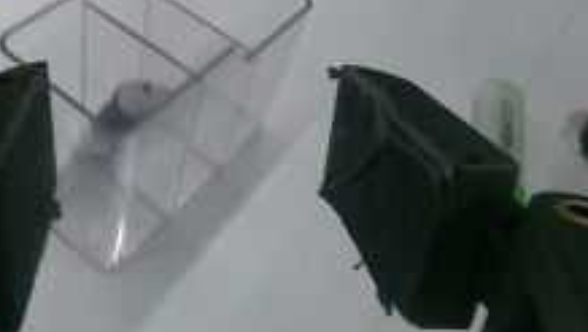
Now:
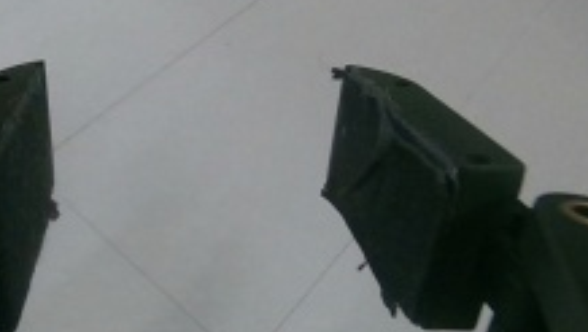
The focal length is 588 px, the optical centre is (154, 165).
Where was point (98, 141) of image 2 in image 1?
out of view
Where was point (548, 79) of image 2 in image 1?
out of view
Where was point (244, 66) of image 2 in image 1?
out of view
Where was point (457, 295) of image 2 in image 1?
on the gripper
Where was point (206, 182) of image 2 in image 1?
out of view
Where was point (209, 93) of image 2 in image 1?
out of view
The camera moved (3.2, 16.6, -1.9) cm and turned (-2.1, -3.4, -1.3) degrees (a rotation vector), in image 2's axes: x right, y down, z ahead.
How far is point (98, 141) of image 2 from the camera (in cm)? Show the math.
Same point in image 1: out of view, so can't triangulate
Estimated depth ≈ 20.4 cm
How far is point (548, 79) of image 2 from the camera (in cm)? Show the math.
Same point in image 1: out of view, so can't triangulate
Estimated depth ≈ 23.5 cm
